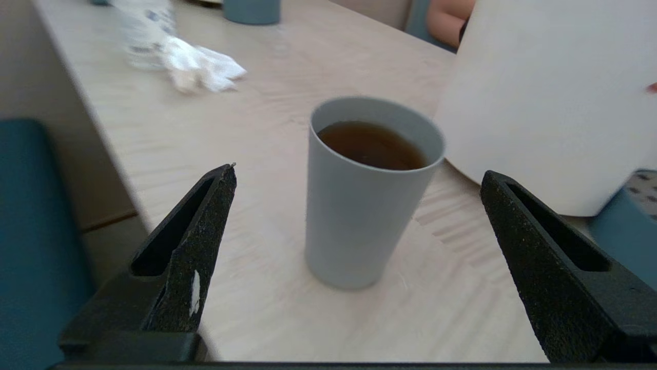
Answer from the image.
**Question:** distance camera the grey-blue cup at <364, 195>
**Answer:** roughly 180mm

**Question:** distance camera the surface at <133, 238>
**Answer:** roughly 1193mm

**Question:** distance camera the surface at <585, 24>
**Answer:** roughly 239mm

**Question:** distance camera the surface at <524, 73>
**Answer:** roughly 282mm

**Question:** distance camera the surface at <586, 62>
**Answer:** roughly 247mm

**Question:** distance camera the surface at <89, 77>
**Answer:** roughly 449mm

